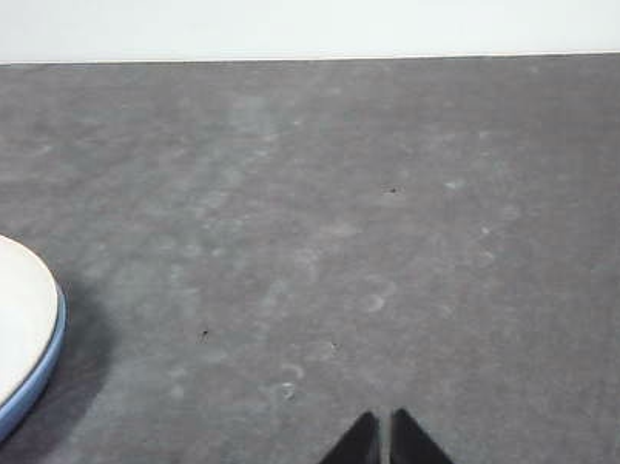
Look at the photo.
Estimate depth: the spot at x=364, y=20. In centimeters, please. Answer in JSON.
Answer: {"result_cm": 69.8}
How far away does the spot at x=454, y=39 sit from the point where this was shot, in centimeters? Answer in JSON.
Answer: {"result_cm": 68.6}
Please tell me the depth of the spot at x=287, y=393 as seen from the camera. In centimeters, please. Answer in JSON.
Answer: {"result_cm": 30.2}
